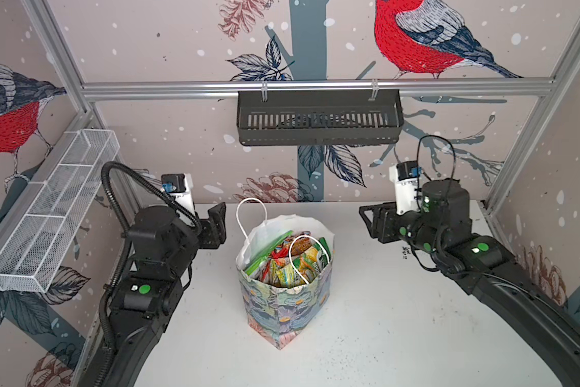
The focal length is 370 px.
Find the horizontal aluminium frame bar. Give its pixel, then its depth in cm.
(241, 89), 93.2 cm
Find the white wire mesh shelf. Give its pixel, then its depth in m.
(27, 261), 0.710 m
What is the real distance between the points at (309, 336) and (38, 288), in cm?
58.5
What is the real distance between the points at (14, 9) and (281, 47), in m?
0.556
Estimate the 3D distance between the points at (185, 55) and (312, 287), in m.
0.646
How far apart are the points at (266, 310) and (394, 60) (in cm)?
68.3
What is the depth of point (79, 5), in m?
0.817
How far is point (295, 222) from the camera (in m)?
0.860
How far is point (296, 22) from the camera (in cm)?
86.7
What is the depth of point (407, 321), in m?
0.968
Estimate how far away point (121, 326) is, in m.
0.489
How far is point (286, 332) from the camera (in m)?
0.875
